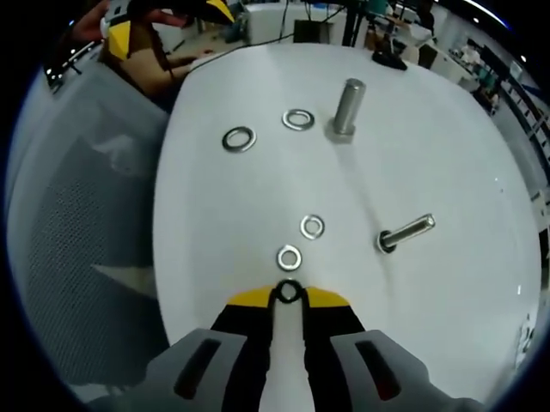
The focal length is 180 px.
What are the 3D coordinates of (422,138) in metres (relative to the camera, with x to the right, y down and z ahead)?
(0.197, -0.100, 0.183)

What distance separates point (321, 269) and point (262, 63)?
0.343 meters

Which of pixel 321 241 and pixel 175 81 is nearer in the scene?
pixel 321 241

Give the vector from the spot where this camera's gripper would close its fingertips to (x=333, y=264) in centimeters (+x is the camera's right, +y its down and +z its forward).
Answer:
(3.5, -2.0, 0.4)

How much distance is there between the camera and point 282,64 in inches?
9.73

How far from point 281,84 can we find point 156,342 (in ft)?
1.147

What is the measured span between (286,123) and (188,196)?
127 millimetres

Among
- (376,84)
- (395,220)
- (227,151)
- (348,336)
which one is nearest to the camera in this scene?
(348,336)

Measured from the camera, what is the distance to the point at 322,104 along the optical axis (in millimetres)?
198

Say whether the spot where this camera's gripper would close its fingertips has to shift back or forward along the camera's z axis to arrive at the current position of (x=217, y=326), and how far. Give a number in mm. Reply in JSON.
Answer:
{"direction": "back", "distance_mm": 61}

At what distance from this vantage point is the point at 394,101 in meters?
0.213

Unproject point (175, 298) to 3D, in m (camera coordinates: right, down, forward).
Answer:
(-0.087, 0.073, 0.120)

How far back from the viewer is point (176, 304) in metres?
0.118

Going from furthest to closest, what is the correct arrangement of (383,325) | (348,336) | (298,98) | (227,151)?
(298,98) > (227,151) > (383,325) > (348,336)

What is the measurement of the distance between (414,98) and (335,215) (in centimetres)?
31.5

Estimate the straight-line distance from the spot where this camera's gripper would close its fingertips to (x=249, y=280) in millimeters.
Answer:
29

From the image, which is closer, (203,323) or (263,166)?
(203,323)

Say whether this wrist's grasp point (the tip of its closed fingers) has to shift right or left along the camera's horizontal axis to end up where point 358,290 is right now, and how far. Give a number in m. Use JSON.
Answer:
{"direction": "right", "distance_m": 0.056}

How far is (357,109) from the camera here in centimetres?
13.9

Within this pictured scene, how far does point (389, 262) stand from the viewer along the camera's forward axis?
0.128m

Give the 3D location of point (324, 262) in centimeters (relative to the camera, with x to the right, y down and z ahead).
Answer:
(3.3, 3.9, 13.0)

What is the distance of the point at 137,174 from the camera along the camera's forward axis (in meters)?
0.169

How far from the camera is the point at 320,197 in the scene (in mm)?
150

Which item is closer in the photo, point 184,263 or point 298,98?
point 184,263

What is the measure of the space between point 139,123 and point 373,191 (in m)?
0.291

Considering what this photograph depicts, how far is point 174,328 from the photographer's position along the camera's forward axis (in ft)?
0.358

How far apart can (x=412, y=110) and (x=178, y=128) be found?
356mm
